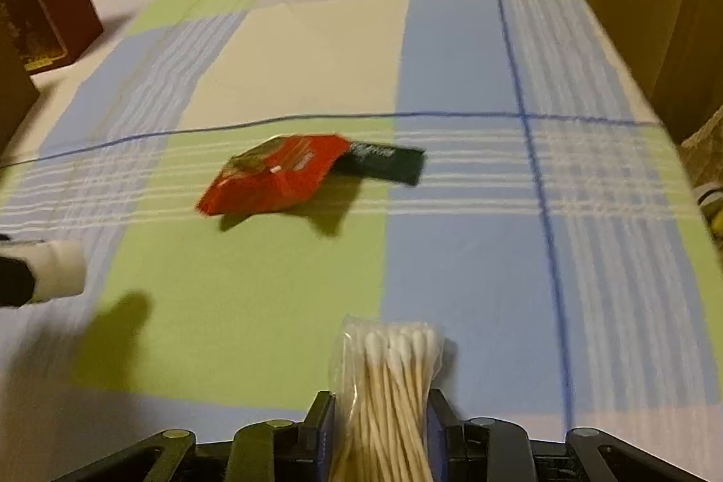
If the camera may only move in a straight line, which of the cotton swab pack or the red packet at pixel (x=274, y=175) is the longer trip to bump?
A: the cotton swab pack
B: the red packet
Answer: B
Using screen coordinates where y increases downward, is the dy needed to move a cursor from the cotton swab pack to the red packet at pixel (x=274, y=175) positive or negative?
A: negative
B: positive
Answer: A
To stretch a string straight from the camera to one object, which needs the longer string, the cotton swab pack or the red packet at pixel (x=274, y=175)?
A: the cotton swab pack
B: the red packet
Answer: B
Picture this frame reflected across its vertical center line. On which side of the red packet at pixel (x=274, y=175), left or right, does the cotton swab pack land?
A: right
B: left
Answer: B
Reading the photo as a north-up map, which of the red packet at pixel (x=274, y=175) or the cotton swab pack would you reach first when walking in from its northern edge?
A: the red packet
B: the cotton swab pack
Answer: A
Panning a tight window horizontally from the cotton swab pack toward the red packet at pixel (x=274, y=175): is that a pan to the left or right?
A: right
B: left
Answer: B
